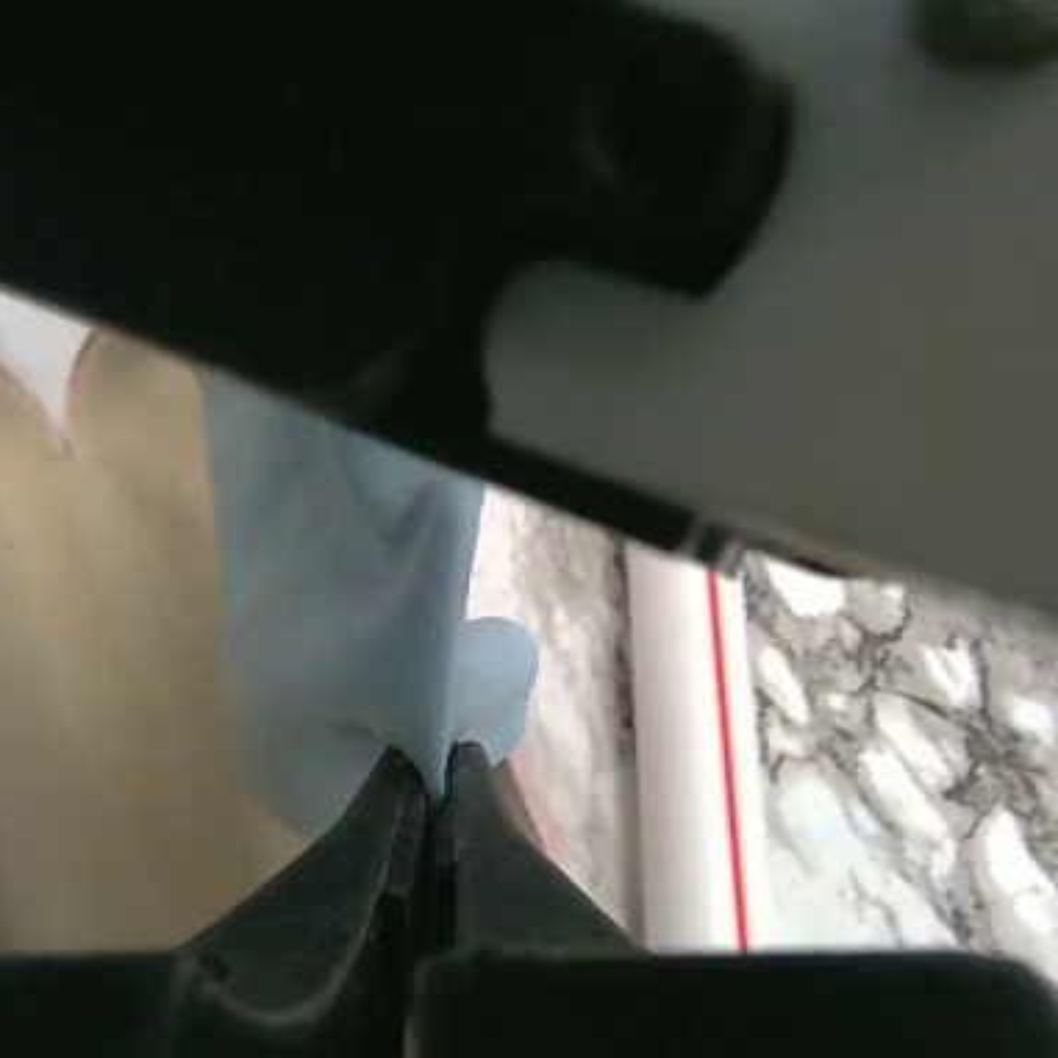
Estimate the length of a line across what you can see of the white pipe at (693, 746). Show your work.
Physical size ≈ 2.4 cm
Edges: (638, 749), (757, 743)
Size in pixels = √((757 − 638)² + (749 − 743)²) = 119 px
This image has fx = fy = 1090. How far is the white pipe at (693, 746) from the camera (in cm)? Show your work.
Distance = focal length × physical size / size in pixels = 1090 × 2.4 / 119 = 22.0 cm
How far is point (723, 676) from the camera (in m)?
0.223
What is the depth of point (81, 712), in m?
0.214
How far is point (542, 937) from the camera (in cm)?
8.1
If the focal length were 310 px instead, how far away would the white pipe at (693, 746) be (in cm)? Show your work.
Distance = focal length × physical size / size in pixels = 310 × 2.4 / 119 = 6.3 cm
